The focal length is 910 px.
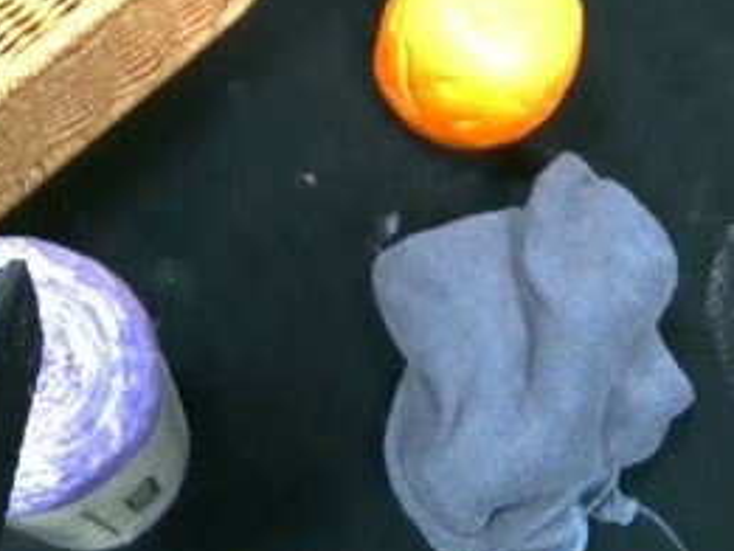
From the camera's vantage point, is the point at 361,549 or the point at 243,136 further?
the point at 243,136

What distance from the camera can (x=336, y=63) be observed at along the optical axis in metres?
0.36

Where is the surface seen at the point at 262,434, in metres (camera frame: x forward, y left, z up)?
(0.303, 0.035, -0.054)

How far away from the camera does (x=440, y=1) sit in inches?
11.72

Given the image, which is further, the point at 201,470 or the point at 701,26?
the point at 701,26

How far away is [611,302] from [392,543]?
10.5cm

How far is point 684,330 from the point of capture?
34.0cm

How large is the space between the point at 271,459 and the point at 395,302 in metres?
0.07

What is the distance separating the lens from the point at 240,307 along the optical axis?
12.48 inches

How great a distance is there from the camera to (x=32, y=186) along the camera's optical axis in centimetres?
31.8

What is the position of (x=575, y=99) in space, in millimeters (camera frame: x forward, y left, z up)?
(370, -82, 69)

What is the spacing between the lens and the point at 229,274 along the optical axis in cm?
32.1

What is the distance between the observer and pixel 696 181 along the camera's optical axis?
1.197ft

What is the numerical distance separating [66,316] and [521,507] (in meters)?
0.15

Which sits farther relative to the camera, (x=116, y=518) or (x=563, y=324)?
(x=563, y=324)

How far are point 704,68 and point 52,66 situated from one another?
0.26m

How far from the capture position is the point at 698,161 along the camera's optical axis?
36.8cm

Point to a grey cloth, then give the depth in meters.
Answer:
[527, 369], 0.269 meters
